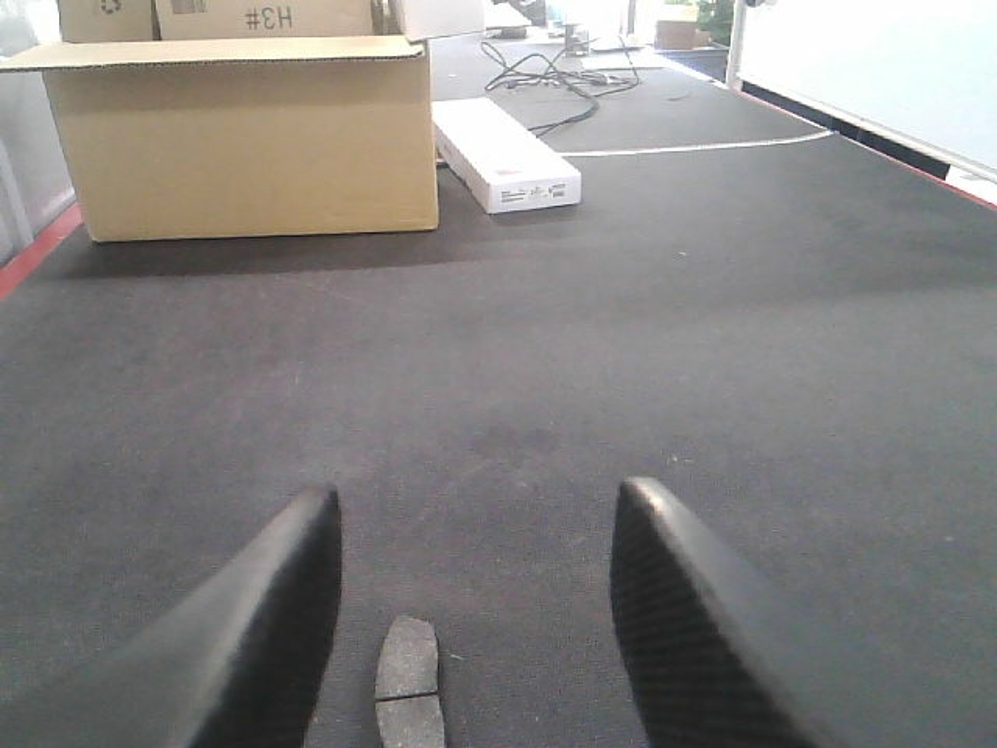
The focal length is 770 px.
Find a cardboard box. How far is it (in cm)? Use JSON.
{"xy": [226, 136], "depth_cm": 94.0}
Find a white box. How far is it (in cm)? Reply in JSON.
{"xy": [510, 170], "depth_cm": 110.1}
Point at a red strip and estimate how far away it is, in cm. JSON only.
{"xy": [25, 264], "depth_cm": 95.8}
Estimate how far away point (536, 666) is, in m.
0.420
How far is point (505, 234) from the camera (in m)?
1.005
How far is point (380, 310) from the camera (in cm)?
81.4
